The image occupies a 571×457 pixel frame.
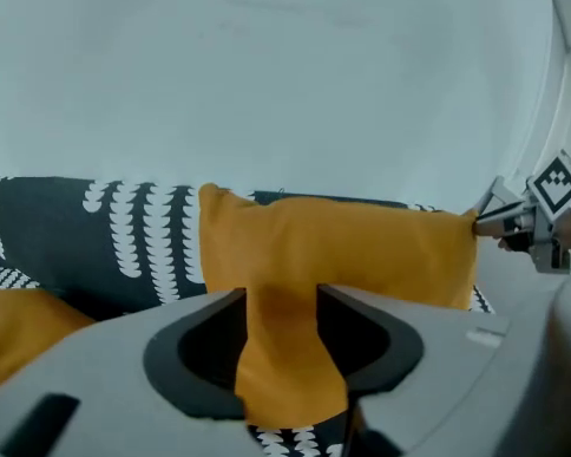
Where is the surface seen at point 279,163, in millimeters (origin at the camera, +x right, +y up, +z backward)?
(-10, 106, -277)

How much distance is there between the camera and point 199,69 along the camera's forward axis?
16.3cm

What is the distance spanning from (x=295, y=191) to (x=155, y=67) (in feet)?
0.969

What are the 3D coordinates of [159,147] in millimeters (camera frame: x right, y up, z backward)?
(-196, 122, -220)

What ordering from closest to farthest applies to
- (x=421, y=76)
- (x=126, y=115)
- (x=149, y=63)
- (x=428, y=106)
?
1. (x=149, y=63)
2. (x=126, y=115)
3. (x=421, y=76)
4. (x=428, y=106)

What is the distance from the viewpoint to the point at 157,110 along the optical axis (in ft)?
0.607

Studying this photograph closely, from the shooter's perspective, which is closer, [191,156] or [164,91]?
[164,91]

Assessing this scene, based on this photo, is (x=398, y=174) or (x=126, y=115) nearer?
(x=126, y=115)

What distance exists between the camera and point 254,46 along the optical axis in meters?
0.157

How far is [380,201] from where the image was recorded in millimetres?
362

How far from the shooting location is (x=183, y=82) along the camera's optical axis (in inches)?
6.66

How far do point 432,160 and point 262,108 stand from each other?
1.266 feet

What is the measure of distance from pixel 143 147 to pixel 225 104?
15.1 cm

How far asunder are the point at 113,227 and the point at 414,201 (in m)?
0.627

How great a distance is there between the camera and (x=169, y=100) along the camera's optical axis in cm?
18.1

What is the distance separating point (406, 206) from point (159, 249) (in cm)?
50.8

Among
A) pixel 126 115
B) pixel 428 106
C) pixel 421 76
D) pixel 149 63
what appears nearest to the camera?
pixel 149 63

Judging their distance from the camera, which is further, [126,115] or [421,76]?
[421,76]

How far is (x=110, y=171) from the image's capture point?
222mm

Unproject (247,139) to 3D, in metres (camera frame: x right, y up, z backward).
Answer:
(-0.057, 0.133, -0.242)

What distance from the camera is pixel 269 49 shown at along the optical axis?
6.38 inches

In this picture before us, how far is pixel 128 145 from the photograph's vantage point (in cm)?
20.5

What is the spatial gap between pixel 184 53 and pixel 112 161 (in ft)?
0.703
